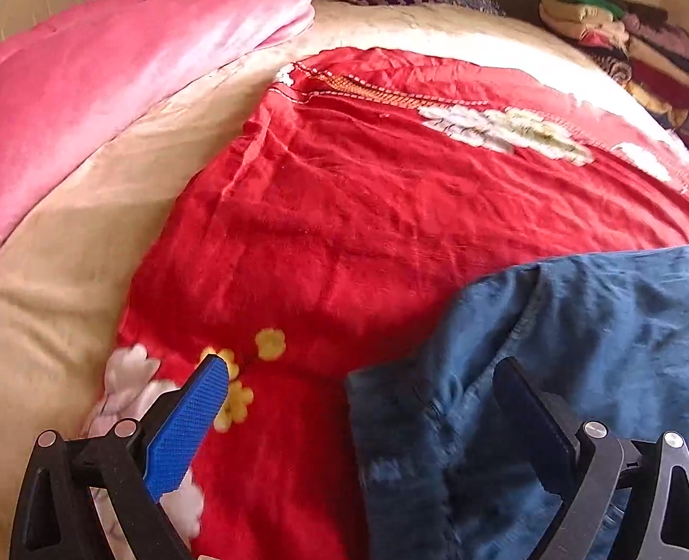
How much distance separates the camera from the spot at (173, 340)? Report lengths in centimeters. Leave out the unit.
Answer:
16.0
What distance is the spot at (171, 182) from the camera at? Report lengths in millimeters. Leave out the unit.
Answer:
249
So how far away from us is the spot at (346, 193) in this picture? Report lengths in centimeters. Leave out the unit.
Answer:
19.6
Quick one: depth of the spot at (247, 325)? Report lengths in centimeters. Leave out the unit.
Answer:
16.2
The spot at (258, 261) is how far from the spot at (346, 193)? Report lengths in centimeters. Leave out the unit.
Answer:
6.9
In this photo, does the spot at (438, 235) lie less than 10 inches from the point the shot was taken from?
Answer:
yes
